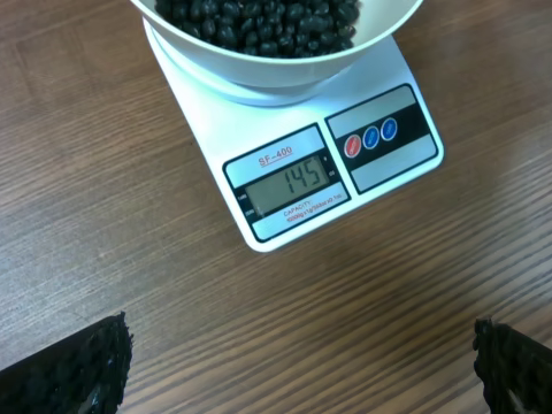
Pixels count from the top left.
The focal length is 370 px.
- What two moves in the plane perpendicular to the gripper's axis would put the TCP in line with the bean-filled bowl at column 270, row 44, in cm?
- left: 2.2 cm; up: 6.3 cm
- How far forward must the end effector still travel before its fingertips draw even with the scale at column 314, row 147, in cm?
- 16.5 cm
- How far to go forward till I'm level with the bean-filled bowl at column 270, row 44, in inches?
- 6.0 in
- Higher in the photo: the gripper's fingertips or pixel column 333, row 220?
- pixel column 333, row 220
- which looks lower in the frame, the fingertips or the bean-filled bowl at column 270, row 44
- the fingertips
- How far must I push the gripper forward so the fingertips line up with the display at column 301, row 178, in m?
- 0.154 m
